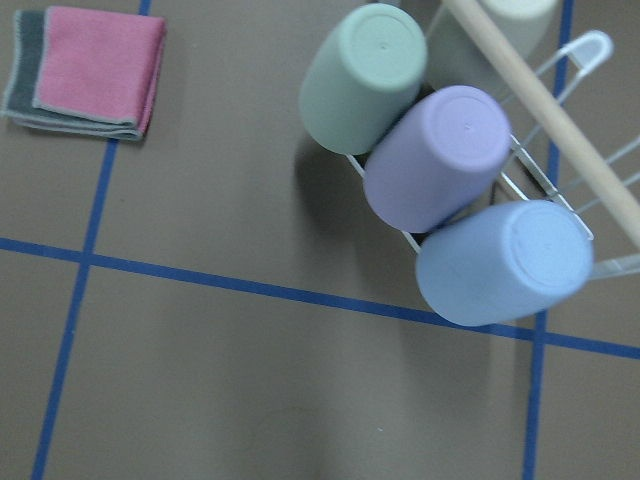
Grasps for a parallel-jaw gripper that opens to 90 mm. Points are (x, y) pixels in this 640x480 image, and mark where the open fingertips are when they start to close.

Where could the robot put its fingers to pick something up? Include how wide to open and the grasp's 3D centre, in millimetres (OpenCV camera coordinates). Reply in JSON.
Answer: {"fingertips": [[551, 46], [595, 85]], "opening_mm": 51, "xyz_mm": [221, -151, 401]}

